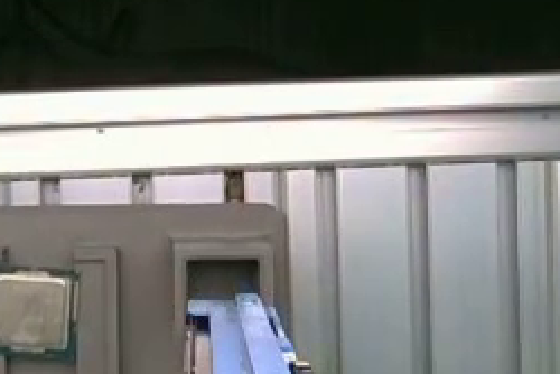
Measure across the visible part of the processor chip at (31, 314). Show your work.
Real size ≈ 3.5 cm
Edges: (31, 269), (31, 354)
Size in pixels = 354 − 269 = 85 px
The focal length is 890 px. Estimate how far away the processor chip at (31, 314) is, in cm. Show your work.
Distance = focal length × real size ÷ size in pixels = 890 × 3.5 ÷ 85 = 36.6 cm
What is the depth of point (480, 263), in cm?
39.0
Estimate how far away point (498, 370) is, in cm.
39.2
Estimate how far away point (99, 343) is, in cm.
36.9
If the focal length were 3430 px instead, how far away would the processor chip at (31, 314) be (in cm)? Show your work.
Distance = focal length × real size ÷ size in pixels = 3430 × 3.5 ÷ 85 = 141.2 cm
